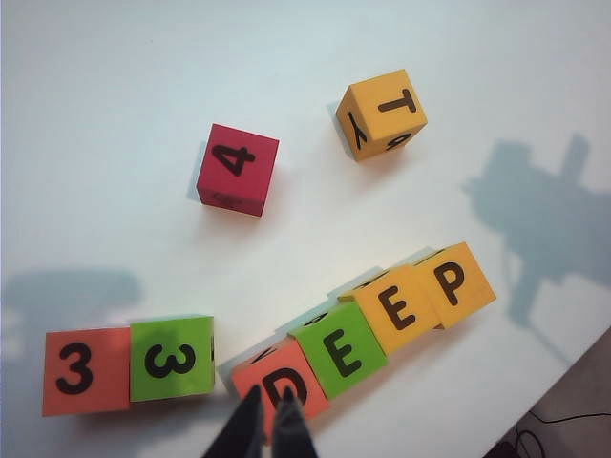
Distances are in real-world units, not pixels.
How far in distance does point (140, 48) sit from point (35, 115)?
10.1 centimetres

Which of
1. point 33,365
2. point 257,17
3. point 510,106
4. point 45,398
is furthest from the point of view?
point 510,106

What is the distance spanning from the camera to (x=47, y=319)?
1.055ft

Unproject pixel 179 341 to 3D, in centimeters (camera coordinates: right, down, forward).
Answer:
(-8.8, 7.3, 28.7)

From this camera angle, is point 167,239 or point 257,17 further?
point 257,17

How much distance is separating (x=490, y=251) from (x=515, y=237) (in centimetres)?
3.0

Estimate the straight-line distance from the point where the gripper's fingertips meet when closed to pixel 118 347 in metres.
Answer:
0.22

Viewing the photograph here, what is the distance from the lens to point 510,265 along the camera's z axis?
0.40 metres

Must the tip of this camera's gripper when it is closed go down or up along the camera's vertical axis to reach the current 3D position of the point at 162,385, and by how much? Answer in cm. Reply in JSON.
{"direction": "down", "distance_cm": 6.2}

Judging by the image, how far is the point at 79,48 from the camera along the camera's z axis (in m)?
0.36

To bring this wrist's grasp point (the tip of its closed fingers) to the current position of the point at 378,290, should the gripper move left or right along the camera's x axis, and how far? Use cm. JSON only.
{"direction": "right", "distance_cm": 5.7}

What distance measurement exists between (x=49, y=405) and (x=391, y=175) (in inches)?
12.14

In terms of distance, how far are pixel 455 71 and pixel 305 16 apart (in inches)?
6.04

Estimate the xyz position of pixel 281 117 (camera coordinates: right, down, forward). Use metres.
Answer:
(-0.029, -0.100, 0.384)

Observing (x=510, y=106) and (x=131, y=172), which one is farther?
(x=510, y=106)

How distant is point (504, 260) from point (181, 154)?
0.30 meters

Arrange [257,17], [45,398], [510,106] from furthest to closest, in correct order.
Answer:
[510,106] > [257,17] > [45,398]

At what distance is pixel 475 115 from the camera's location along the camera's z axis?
1.377 ft

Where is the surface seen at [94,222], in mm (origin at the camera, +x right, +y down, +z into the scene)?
(-171, -6, 340)

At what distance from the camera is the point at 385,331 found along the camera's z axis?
314 millimetres

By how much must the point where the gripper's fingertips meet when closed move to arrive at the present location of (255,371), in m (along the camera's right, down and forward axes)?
(-0.030, 0.057, 0.197)

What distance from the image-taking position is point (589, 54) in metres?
0.46

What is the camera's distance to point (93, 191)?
344mm

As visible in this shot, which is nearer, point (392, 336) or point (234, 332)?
point (392, 336)

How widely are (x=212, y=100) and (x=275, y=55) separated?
0.07 metres

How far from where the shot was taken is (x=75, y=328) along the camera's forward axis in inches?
12.74

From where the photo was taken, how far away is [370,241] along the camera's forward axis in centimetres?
37.7
